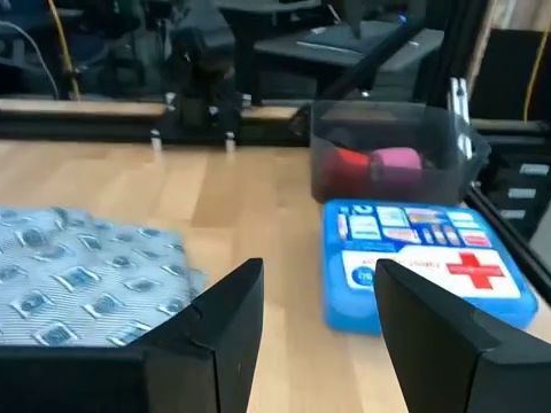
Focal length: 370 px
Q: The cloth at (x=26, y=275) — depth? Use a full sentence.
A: Seen from the camera, the cloth at (x=26, y=275) lies at a depth of 9.4 inches.
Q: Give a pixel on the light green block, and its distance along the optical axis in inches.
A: There isn't a light green block in this view.
